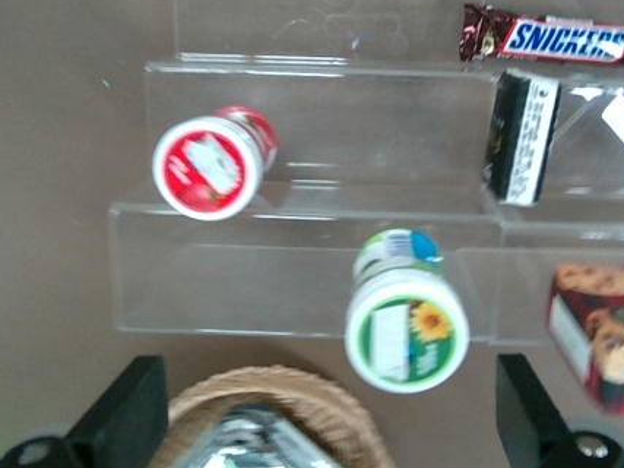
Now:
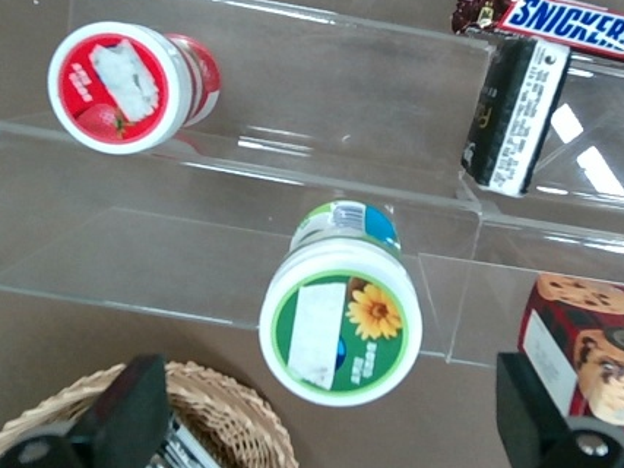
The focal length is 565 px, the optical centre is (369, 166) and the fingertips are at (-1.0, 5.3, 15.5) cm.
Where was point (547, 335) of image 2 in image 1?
[568, 315]
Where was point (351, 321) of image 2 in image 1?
[413, 330]
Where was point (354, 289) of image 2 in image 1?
[413, 308]
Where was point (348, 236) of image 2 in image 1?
[401, 266]
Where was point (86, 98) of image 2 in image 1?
[186, 182]
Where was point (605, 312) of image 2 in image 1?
[609, 295]
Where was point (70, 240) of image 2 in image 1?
[182, 286]
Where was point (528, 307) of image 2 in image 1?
[551, 294]
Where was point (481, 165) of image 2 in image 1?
[498, 184]
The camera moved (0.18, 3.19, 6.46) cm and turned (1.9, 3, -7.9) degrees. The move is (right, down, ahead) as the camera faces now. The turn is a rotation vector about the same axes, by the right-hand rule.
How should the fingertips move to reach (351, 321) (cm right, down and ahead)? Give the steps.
Same point in image 1: (413, 330)
Lens distortion: small
With the camera's turn undone = (413, 330) rotated by (-1.9, -3, 7.9) degrees = (359, 353)
Parallax in y = 353 - 321 = 32 px
Pixels from centre = 353 - 166 = 187 px
Depth = (focal length · move down - pixels from centre · move ahead) / parallax = (565 · 3.19 - 187 · 6.46) / 32 = (1802.35 - 1208.02) / 32 = 594.33 / 32 = 18.6 cm
Right of the camera = (x - centre x) · depth / focal length = (351 - 369) · 18.6 / 565 = -0.6 cm
Down from the camera = (y - centre y) · depth / focal length = (321 - 166) · 18.6 / 565 = 5.1 cm
From the fingertips = (right, down, depth) - fingertips = (-0.6, 5.1, 18.6) - (-1.0, 5.3, 15.5) = (0.4, -0.2, 3.1) cm
Between the fingers? no
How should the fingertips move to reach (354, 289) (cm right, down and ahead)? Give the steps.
Same point in image 1: (413, 308)
Lens distortion: small
With the camera's turn undone = (413, 308) rotated by (-1.9, -3, 7.9) degrees = (362, 330)
Parallax in y = 330 - 289 = 41 px
Pixels from centre = 330 - 166 = 164 px
Depth = (focal length · move down - pixels from centre · move ahead) / parallax = (565 · 3.19 - 164 · 6.46) / 41 = (1802.35 - 1059.44) / 41 = 742.91 / 41 = 18.1 cm
Right of the camera = (x - centre x) · depth / focal length = (354 - 369) · 18.1 / 565 = -0.5 cm
Down from the camera = (y - centre y) · depth / focal length = (289 - 166) · 18.1 / 565 = 3.9 cm
From the fingertips = (right, down, depth) - fingertips = (-0.5, 3.9, 18.1) - (-1.0, 5.3, 15.5) = (0.5, -1.4, 2.6) cm
Between the fingers? no
